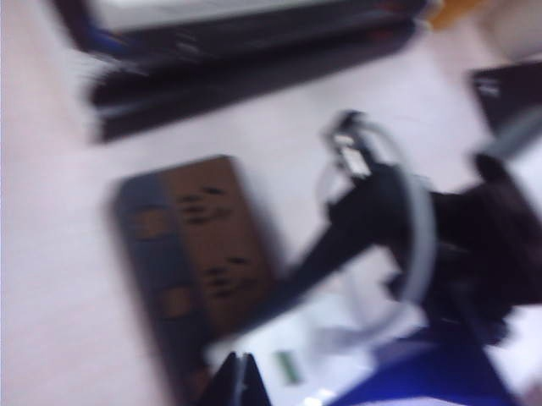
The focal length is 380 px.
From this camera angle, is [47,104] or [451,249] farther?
[47,104]

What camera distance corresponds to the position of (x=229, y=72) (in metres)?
0.242

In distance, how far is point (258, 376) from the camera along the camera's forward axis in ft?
0.277

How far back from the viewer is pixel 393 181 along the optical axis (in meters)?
0.159

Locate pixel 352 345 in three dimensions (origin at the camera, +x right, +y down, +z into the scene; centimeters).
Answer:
(2.7, 5.1, 14.0)

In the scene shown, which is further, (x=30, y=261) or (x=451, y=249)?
(x=30, y=261)

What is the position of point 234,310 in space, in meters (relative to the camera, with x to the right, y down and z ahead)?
(-0.024, 0.057, 0.206)

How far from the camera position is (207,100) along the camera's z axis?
24.6 centimetres

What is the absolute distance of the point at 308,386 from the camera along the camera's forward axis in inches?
5.22

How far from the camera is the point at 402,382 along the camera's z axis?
5.74 inches

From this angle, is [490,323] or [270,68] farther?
[270,68]

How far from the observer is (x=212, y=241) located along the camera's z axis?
0.687ft

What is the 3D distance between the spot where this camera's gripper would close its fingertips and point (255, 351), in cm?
4.0

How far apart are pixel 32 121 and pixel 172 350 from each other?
0.145 metres

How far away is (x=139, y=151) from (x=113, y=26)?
0.071 metres

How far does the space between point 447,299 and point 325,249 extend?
56 millimetres

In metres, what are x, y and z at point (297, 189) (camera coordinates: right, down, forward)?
(0.014, -0.010, 0.281)

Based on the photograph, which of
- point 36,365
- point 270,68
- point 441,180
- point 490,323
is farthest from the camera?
point 441,180

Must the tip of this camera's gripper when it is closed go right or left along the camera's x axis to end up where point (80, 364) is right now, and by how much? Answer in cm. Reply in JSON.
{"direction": "left", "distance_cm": 9.1}

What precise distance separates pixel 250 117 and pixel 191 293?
5.36 inches

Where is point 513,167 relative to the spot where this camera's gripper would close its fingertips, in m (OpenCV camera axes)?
(0.071, -0.048, 0.006)

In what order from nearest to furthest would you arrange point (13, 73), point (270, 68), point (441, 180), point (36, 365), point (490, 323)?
1. point (490, 323)
2. point (36, 365)
3. point (13, 73)
4. point (270, 68)
5. point (441, 180)

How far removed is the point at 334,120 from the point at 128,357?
0.223m

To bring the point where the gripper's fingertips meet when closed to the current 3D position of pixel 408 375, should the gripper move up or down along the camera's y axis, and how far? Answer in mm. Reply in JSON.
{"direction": "down", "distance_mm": 27}

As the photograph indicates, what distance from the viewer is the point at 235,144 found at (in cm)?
26.6

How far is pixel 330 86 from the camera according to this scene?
1.047 feet

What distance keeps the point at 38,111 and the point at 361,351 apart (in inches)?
8.18
